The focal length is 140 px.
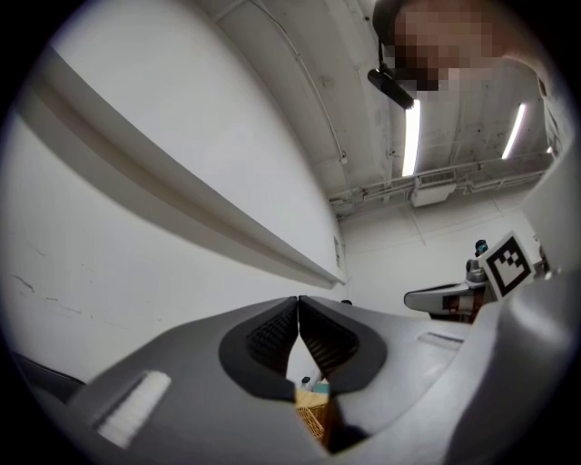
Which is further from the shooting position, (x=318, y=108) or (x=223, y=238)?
(x=318, y=108)

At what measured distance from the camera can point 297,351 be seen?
90.1 centimetres

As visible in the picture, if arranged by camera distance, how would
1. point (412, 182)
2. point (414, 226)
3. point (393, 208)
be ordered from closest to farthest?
point (412, 182) < point (414, 226) < point (393, 208)

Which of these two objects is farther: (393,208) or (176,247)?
(393,208)

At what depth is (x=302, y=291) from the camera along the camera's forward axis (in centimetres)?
123.8

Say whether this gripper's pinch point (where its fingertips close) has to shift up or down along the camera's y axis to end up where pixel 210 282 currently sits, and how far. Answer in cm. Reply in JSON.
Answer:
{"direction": "down", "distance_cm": 16.5}

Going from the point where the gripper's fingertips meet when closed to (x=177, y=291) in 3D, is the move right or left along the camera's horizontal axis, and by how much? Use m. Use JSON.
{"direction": "left", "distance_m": 0.417}

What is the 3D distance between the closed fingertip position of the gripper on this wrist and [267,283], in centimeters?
79.5

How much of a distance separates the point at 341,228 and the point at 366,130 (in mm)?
2249

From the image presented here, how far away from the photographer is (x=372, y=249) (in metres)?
2.797

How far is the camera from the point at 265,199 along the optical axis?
71.2 cm

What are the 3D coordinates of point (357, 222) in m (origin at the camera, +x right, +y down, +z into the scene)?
(1.594, -0.231, 3.232)

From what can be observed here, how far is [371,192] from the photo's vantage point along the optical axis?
2720 mm

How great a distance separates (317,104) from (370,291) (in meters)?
3.255

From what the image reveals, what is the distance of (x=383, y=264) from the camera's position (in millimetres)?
2557

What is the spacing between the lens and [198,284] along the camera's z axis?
454 mm

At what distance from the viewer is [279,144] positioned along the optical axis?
1.048m

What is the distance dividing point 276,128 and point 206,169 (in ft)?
3.252

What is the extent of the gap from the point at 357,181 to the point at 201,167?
2.811 metres

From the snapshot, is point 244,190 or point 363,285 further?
point 363,285

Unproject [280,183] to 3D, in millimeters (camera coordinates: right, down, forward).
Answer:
(-88, -332, 923)

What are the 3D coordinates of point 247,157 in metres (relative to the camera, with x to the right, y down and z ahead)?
(-0.237, -0.380, 0.633)

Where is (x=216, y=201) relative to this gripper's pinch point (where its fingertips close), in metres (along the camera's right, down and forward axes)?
(-0.308, -0.171, 0.375)

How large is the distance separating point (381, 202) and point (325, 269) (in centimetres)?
276.9

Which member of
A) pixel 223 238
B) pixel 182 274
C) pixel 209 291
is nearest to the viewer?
pixel 182 274

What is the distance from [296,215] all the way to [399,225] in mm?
2942

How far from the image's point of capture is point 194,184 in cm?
40.4
